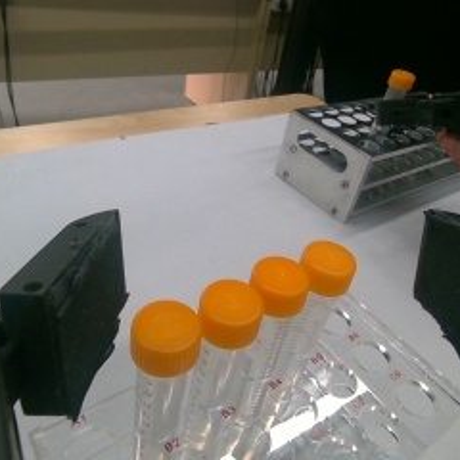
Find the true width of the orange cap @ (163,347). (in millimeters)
19 mm
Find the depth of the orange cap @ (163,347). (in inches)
4.5 in
